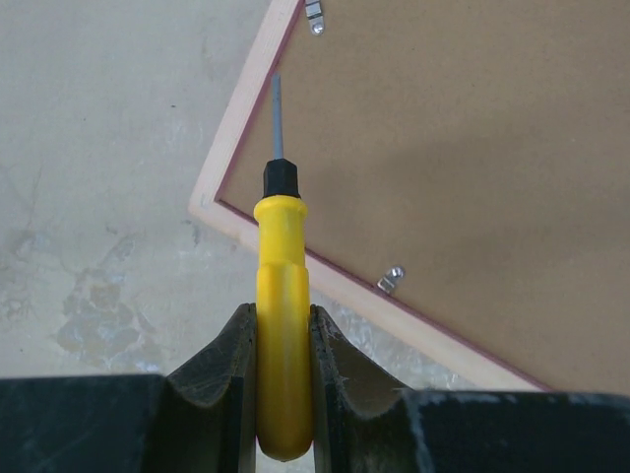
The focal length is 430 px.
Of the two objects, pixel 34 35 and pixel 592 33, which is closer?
pixel 592 33

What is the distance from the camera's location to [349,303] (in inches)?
9.62

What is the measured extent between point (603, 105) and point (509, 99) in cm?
4.1

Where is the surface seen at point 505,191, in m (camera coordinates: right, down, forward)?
(0.096, -0.023, 0.221)

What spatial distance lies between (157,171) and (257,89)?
90 mm

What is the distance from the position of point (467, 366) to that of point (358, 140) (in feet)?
0.446

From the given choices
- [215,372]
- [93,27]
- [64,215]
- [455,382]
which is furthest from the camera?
[64,215]

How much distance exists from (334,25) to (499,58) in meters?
0.089

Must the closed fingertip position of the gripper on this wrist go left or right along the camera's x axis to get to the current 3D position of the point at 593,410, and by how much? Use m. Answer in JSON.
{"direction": "right", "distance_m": 0.032}

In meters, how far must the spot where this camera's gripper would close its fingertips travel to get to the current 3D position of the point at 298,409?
0.040

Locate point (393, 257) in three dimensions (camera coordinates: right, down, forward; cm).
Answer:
(4.3, 1.2, 24.1)

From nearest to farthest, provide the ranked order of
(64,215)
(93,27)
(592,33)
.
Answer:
(592,33) < (93,27) < (64,215)

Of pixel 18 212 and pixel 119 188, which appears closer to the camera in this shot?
pixel 119 188

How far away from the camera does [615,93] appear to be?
20.3cm

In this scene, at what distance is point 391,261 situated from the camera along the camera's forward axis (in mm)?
241

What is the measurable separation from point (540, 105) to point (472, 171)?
43 millimetres

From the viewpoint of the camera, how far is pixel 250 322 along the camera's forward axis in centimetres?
11.8

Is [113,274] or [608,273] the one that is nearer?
[608,273]

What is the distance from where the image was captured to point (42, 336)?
0.330 metres

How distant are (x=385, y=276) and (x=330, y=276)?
31 millimetres

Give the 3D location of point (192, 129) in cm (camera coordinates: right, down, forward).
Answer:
(-7.9, -6.9, 27.1)

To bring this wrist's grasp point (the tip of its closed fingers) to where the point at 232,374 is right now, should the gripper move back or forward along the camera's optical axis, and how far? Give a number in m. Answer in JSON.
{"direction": "back", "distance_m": 0.065}

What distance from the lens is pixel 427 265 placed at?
0.235 meters

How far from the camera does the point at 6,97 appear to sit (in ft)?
1.042

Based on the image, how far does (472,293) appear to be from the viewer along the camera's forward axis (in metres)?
0.230

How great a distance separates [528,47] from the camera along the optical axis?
212 millimetres

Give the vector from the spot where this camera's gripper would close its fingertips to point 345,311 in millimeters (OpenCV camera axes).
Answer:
(27, 16, 104)
